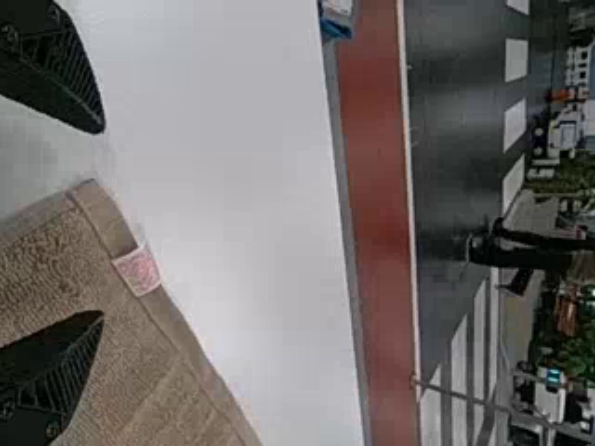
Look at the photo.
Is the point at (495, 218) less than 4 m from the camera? No.
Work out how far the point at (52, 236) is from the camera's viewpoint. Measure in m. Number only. 0.18
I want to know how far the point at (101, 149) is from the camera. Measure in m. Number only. 0.19
